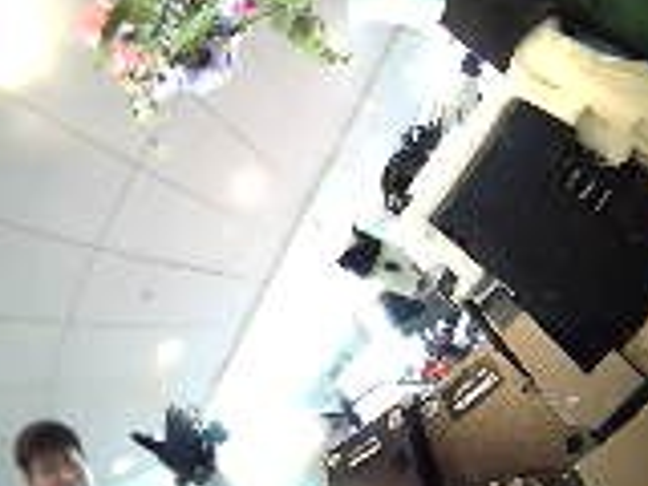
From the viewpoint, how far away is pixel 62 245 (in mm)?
1438

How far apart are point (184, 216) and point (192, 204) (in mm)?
115

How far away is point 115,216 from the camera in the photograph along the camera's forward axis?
1.706 metres

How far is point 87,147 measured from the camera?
4.482 ft

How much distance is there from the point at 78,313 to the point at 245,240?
167.5 centimetres

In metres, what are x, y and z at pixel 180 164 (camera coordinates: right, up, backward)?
(-1.032, 0.551, -2.013)

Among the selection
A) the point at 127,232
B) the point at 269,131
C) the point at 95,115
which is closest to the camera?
the point at 95,115

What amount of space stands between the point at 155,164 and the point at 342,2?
2752 millimetres

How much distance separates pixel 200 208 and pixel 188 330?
1224 mm

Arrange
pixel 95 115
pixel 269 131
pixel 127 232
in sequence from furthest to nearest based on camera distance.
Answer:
pixel 269 131 > pixel 127 232 > pixel 95 115

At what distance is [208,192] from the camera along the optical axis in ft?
7.727

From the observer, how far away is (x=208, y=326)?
3.003 meters

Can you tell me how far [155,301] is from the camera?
7.470 ft

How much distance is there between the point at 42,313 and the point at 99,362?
692 millimetres

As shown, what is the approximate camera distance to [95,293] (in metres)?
1.749

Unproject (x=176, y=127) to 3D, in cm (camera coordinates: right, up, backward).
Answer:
(-101.0, 77.2, -186.0)

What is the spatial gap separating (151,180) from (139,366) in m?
1.644

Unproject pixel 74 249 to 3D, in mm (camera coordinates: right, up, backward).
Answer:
(-1496, -75, -1520)

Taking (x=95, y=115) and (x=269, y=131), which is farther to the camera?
(x=269, y=131)

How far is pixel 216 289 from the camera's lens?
292.2cm

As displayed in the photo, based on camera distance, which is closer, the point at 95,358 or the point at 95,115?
the point at 95,115

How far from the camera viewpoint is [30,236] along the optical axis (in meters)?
1.242
